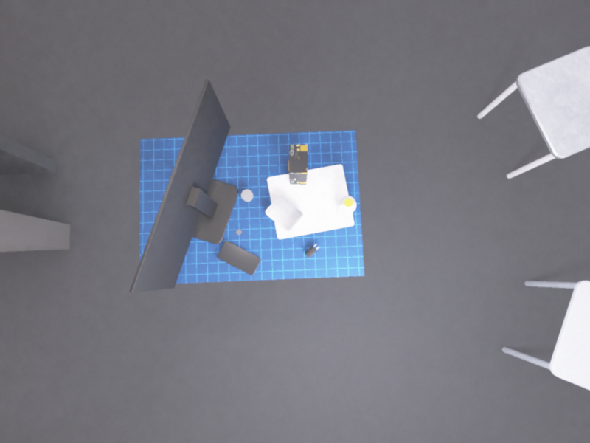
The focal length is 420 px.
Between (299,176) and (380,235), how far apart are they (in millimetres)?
1096

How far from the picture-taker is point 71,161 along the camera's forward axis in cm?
240.8

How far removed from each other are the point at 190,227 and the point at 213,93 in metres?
0.427

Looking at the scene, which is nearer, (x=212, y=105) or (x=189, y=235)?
(x=212, y=105)

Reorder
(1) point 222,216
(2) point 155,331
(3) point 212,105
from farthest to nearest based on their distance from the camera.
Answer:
1. (2) point 155,331
2. (1) point 222,216
3. (3) point 212,105

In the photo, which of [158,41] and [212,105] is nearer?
[212,105]

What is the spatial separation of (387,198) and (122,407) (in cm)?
182.5

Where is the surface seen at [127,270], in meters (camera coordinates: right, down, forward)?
(-0.928, 0.271, 2.329)

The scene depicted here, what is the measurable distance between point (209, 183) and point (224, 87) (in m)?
1.243

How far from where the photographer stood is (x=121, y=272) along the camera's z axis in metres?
2.328

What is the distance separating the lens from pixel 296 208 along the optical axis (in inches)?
58.16

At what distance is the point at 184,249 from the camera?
4.454 feet

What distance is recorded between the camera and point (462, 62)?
2.464 metres

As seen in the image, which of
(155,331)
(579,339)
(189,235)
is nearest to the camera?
(189,235)

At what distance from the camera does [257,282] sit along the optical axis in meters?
2.316

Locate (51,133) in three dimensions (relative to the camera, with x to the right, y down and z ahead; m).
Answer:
(-1.406, -0.509, 2.430)

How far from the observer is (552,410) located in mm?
2222

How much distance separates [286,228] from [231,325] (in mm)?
1016

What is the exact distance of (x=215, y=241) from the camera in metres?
1.477

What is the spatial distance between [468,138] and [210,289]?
1.689 metres

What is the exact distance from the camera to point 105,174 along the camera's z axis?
239.7 centimetres

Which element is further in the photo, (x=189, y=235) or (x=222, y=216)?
(x=222, y=216)

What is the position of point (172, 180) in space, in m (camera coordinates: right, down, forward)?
(-0.309, -0.103, 1.059)
